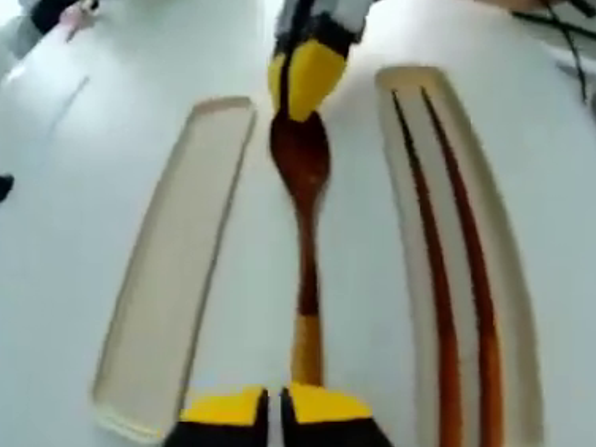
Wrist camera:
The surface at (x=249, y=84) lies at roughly 26.2 cm from the camera.
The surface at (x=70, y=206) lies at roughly 22.7 cm from the camera.
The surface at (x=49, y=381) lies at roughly 14.9 cm from the camera.
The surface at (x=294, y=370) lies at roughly 13.9 cm from the camera.
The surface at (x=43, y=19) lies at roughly 91.0 cm from the camera.
